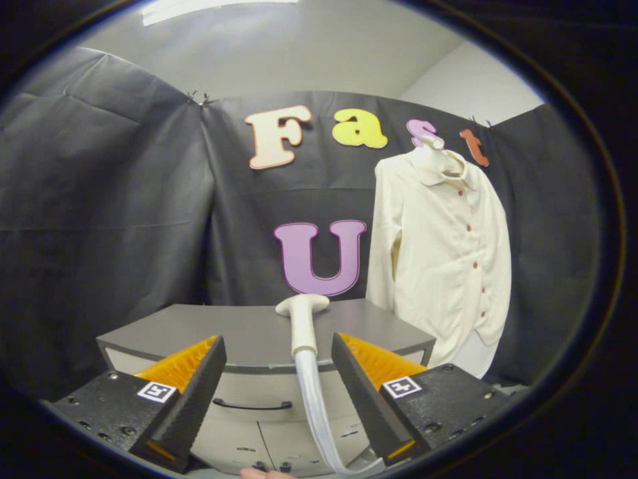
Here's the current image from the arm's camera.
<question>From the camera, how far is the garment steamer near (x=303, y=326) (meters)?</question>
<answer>0.266 m.</answer>
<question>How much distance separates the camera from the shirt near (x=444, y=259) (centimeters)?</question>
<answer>41.3 cm.</answer>
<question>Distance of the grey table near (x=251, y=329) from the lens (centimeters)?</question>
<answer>32.6 cm.</answer>
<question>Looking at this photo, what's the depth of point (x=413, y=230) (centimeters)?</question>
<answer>41.6 cm.</answer>
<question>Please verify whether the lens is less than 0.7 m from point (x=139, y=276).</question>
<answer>Yes.</answer>
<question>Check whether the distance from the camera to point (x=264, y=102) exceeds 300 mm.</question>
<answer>Yes.</answer>
